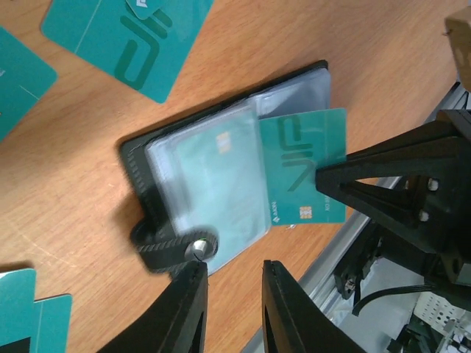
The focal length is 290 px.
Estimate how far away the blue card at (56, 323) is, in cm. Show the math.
Actual size: about 1.5 cm
Opposite edges: (34, 322), (68, 325)
Size in pixels = sqrt((68 - 34)^2 + (325 - 322)^2) = 34 px
Distance = focal length * actual size / size in pixels = 290 * 1.5 / 34 = 12.8 cm
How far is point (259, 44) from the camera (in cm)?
16.4
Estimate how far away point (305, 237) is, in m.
0.27
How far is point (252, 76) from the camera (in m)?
0.17
